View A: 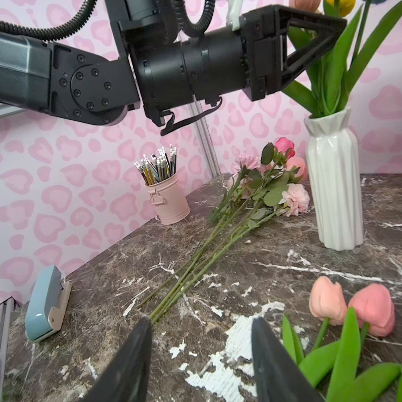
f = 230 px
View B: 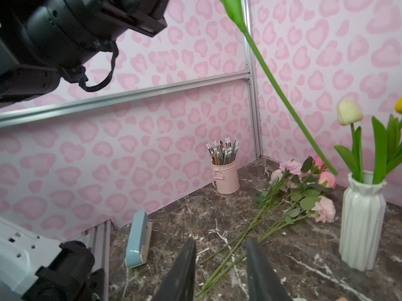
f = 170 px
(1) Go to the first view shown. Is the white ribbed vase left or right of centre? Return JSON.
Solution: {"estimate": "right"}
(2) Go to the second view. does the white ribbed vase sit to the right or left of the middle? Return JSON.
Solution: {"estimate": "right"}
